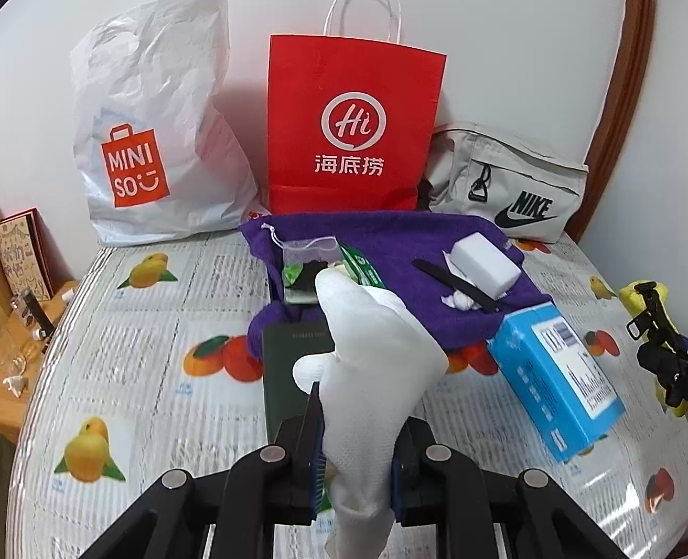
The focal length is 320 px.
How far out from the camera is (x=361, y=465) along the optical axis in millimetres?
86

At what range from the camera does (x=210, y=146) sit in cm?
33.7

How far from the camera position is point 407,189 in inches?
18.64

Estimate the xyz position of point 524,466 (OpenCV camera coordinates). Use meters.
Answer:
(0.169, 0.171, 0.228)

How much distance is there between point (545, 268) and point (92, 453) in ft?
2.193

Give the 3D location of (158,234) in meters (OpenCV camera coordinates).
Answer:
(-0.257, -0.068, 0.392)

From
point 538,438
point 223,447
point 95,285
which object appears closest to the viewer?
point 223,447

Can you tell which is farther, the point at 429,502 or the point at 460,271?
the point at 460,271

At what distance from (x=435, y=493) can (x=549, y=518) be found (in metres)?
0.029

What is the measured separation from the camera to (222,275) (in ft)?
1.227

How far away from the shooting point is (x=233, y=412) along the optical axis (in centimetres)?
24.9

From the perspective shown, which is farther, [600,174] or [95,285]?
[600,174]

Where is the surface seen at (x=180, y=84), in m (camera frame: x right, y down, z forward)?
(-0.177, -0.217, 0.271)

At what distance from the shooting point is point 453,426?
0.260 m

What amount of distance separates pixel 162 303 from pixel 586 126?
89.5 centimetres

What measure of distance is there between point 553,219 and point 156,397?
66.1cm

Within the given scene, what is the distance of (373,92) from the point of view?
370 mm

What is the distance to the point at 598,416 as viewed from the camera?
209 mm

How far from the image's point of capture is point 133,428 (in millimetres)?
217

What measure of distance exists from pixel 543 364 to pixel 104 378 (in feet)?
1.405

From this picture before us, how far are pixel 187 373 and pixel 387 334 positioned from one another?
236mm

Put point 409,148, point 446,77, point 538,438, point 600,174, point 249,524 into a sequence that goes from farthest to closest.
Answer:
point 600,174
point 446,77
point 409,148
point 538,438
point 249,524

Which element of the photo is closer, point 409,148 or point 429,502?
point 429,502
